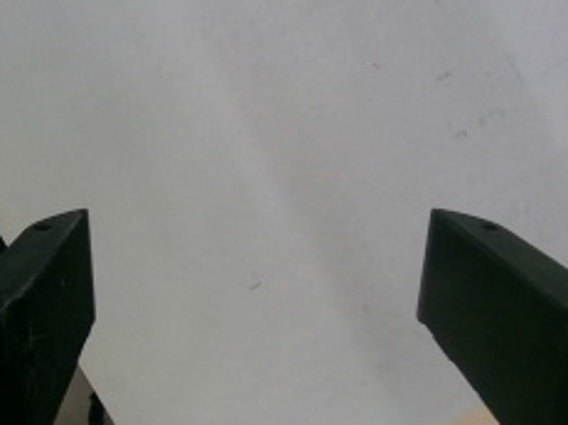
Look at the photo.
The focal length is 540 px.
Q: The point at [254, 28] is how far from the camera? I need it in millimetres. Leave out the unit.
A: 249
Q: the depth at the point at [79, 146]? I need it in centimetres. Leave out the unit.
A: 25.1
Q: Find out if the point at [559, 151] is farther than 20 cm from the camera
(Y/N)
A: Y
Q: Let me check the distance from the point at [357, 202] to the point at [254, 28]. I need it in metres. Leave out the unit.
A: 0.094
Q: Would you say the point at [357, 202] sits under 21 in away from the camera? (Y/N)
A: Y
